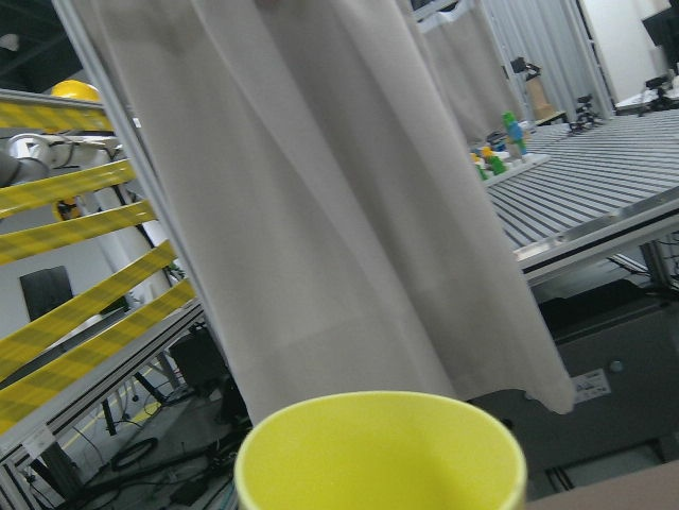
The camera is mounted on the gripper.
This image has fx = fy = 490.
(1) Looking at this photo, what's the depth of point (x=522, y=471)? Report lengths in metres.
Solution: 0.129 metres
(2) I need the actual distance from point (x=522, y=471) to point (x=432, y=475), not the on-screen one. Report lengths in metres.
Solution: 0.039 metres
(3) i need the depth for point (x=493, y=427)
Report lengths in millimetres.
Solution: 143 millimetres
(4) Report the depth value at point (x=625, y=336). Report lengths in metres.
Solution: 1.113 metres
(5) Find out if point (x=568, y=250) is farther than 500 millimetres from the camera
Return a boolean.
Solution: True
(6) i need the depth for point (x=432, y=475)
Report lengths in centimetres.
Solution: 16.0 centimetres
